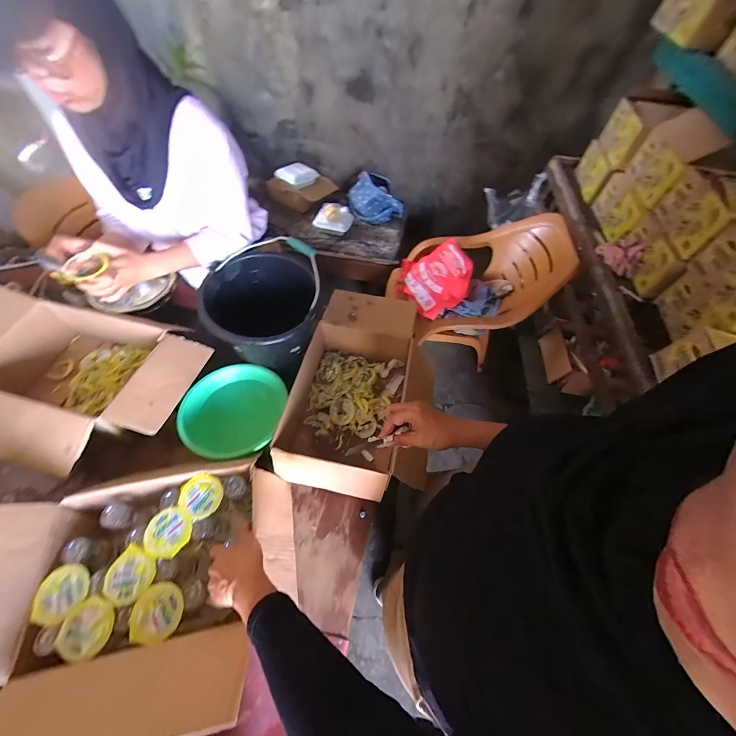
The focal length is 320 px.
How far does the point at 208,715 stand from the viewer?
1.752 feet

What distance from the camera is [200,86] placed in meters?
1.586

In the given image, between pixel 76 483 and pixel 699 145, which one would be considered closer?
pixel 76 483

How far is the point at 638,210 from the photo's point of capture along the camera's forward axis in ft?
3.509

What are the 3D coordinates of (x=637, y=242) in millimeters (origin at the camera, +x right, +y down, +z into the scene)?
(871, -407, 1033)

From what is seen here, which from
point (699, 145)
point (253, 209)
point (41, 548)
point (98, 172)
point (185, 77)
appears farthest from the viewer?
point (185, 77)

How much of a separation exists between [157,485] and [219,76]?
1.864 m

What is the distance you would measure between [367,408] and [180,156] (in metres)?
0.651

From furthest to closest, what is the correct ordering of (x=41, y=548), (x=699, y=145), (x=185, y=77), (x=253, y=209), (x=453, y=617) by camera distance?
(x=185, y=77) → (x=699, y=145) → (x=253, y=209) → (x=41, y=548) → (x=453, y=617)

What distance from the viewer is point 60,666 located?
0.471 metres

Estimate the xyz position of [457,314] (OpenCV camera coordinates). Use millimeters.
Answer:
(423, -255, 1514)

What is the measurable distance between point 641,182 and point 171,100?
132.1cm

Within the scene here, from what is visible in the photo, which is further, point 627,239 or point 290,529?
point 627,239

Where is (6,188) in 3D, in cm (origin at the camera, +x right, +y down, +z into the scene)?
(-176.4, -87.8, 155.8)

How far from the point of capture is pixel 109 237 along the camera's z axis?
2.413 feet

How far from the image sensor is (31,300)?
78.1 cm

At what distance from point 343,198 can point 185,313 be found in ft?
4.399

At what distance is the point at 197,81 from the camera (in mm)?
1565

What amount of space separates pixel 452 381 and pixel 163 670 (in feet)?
4.875

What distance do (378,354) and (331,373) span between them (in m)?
0.143

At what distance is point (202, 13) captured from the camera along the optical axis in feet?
4.290

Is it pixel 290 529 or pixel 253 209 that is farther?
pixel 253 209

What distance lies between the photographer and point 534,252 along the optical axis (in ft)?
4.610
